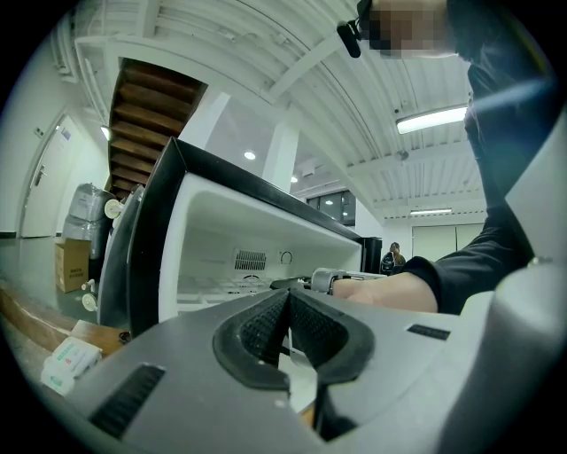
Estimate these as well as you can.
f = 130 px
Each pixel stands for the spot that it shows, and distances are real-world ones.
* **point (205, 180)–point (189, 134) distance:** 1.36m
* **depth of point (317, 252):** 0.40m
* **distance from camera to point (201, 246):** 0.26m
* **estimated depth of point (205, 180):** 0.09m
* **est. distance point (226, 255) to point (317, 252):** 0.26m
* **nearer item, point (189, 134) vs point (252, 269):** point (252, 269)
* **estimated 3D distance, point (201, 246) to point (252, 269):** 0.14m
